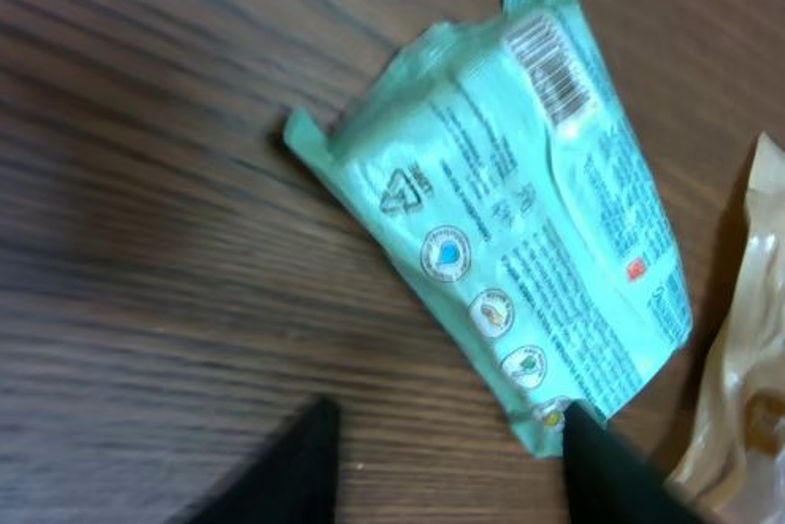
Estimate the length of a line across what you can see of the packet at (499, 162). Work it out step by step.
Real size ≈ 11.6 cm
Edge pixels: (412, 44), (655, 372)
Size in pixels = √((655 - 412)² + (372 - 44)²) = 408 px
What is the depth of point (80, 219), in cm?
9.9
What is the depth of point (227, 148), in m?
0.110
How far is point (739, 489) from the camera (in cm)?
18.6
